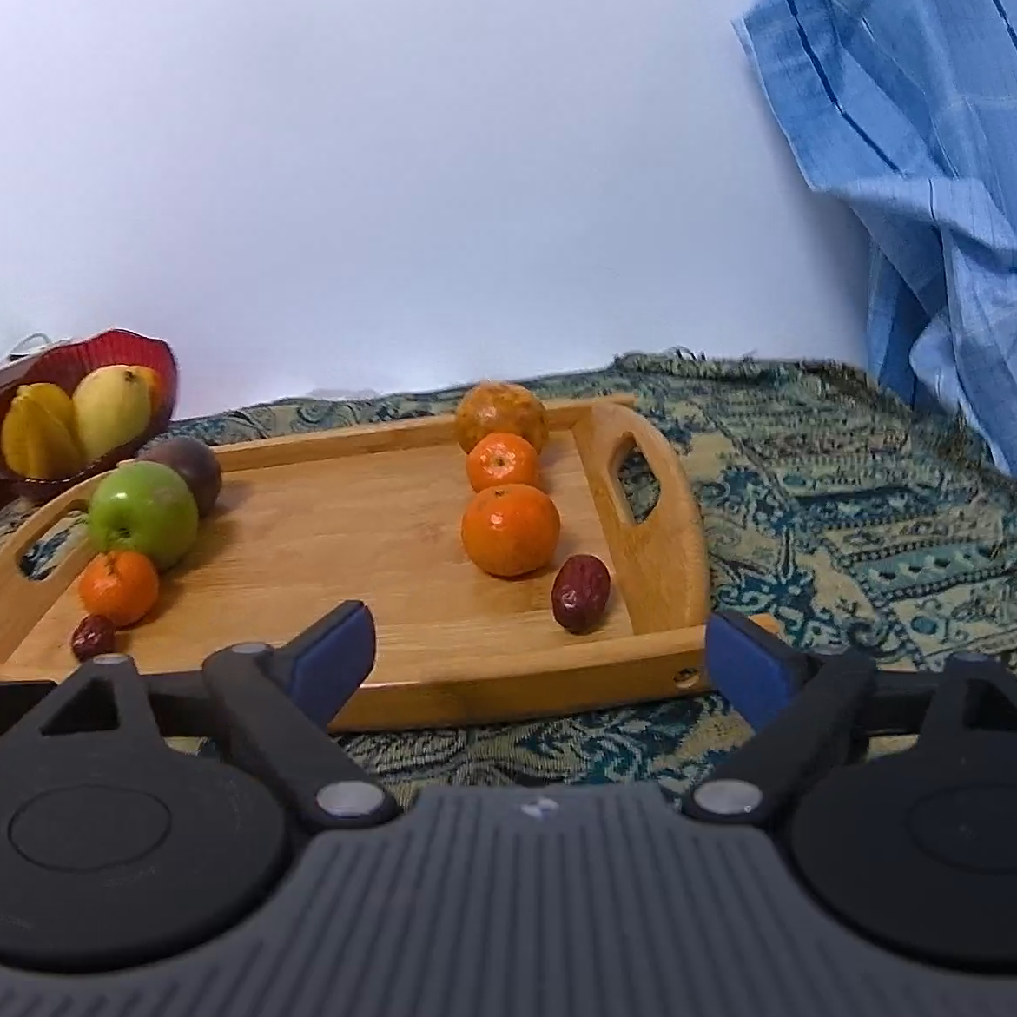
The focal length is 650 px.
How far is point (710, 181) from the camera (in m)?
0.644
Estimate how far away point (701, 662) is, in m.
0.194
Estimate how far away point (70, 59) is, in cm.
53.1
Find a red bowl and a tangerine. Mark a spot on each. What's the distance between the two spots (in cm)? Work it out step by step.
Red bowl: pixel (64, 366), depth ~ 54.8 cm
Tangerine: pixel (508, 524), depth ~ 25.7 cm
Difference across the image ~ 51.1 cm
Depth difference = 54.8 - 25.7 = 29.1 cm
Total distance = sqrt(difference across the image**2 + depth difference**2) = sqrt(51.1**2 + 29.1**2) = 58.8 cm
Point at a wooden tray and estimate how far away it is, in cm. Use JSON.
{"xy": [320, 519], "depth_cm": 33.5}
